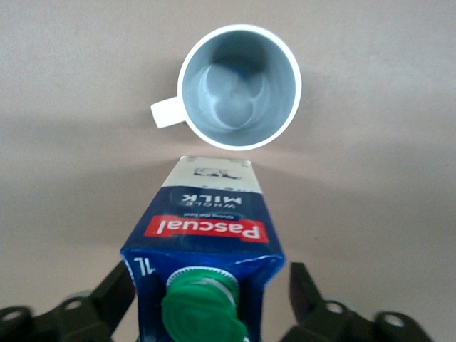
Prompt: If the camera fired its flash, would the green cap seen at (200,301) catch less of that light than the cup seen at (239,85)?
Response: no

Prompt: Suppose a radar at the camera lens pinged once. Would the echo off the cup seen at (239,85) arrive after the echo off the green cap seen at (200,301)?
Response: yes

